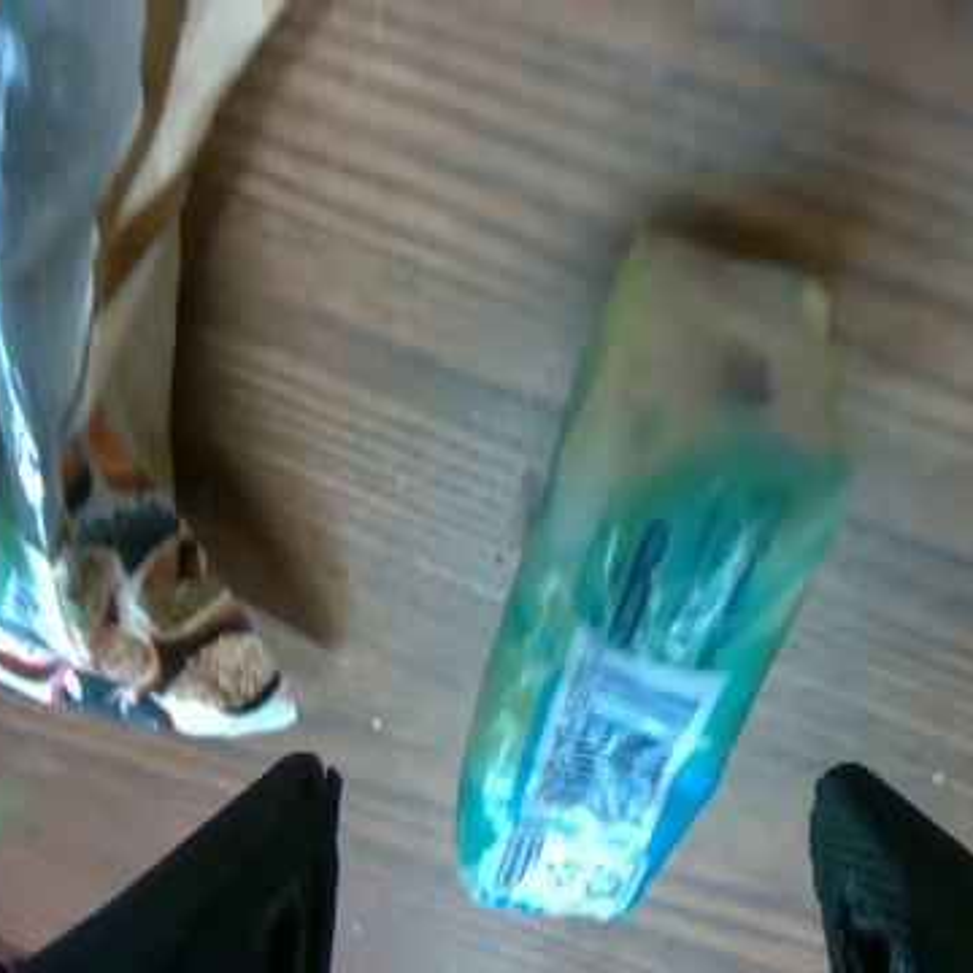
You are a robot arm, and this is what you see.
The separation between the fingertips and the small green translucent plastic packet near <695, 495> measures 38 millimetres.
